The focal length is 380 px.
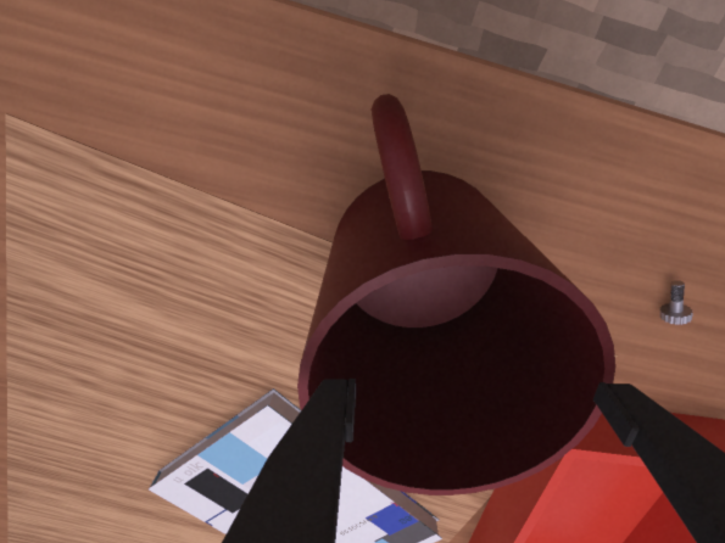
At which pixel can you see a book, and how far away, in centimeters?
(238, 462), 25.6 centimeters

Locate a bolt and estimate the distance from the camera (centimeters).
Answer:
(676, 306), 20.1 centimeters

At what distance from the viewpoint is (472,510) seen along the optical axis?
298mm

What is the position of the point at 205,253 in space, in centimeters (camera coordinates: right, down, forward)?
(-8.4, -1.0, 20.5)

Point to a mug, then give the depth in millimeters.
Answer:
[450, 335], 203 millimeters

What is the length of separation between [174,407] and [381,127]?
241mm

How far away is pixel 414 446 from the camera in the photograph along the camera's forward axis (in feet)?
0.473

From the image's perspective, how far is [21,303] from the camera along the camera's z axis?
222 mm

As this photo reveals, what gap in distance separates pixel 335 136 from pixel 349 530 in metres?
0.284

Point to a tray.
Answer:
(596, 508)

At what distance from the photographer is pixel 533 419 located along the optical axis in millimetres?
134

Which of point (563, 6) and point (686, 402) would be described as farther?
point (563, 6)

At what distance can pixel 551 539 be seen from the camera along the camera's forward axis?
1.010ft

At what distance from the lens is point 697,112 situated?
0.922m

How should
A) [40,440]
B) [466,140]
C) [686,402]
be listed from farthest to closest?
[40,440] → [686,402] → [466,140]

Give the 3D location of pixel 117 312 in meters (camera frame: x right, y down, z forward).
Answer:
(-0.142, 0.024, 0.223)

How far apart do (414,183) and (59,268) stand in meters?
0.214

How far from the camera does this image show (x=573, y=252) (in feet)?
0.655

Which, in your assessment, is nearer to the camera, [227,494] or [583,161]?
[583,161]

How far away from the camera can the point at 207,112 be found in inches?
6.89

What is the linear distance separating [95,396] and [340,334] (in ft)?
0.632
